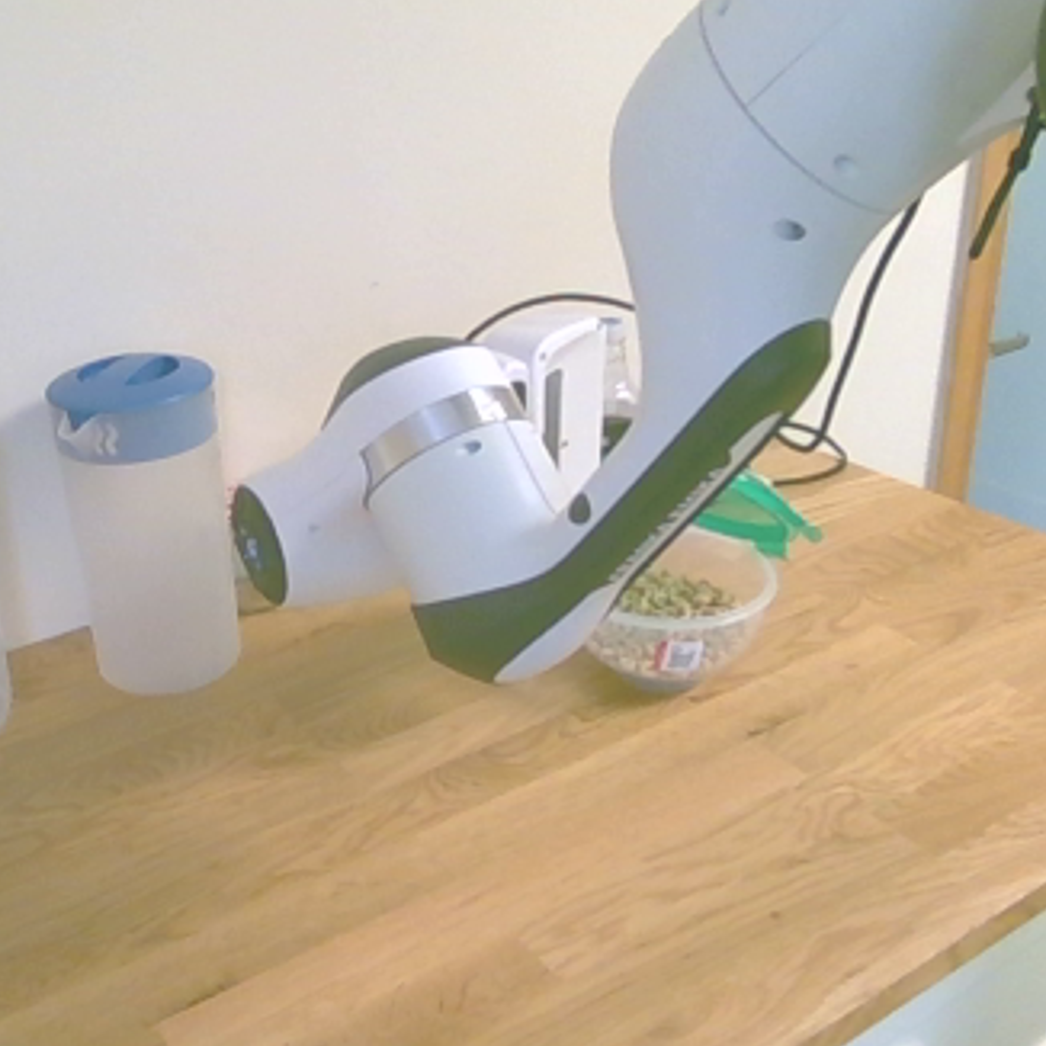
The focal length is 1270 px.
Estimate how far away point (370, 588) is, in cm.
70.6
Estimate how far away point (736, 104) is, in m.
0.443
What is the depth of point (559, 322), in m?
0.769
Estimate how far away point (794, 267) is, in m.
0.469
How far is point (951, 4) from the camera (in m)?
0.394
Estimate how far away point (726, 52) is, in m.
0.441
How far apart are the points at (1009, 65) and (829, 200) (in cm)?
6.8
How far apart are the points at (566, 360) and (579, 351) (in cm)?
1.2
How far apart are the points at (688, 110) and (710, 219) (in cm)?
4.0
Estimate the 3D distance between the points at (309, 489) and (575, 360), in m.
0.218
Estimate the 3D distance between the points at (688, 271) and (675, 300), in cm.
1.3
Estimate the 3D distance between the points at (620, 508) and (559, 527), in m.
0.038
